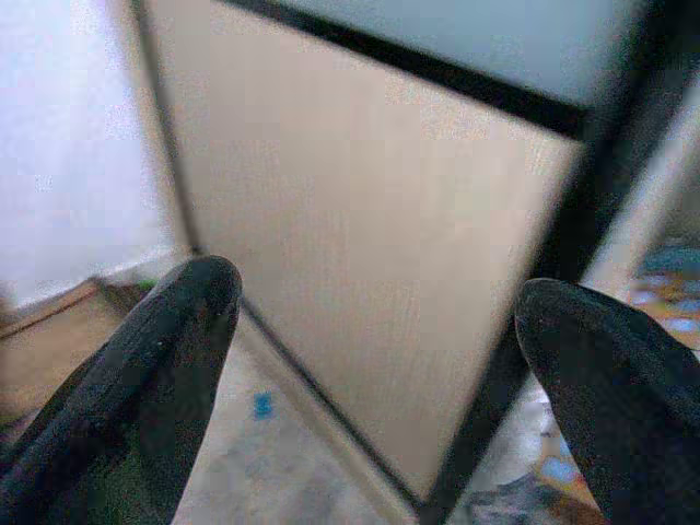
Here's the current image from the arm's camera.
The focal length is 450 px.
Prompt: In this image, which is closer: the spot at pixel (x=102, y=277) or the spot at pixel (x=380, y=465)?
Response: It's the spot at pixel (x=380, y=465).

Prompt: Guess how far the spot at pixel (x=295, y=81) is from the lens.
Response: Roughly 42.5 cm.

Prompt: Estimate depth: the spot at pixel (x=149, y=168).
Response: It's about 92.0 cm away.

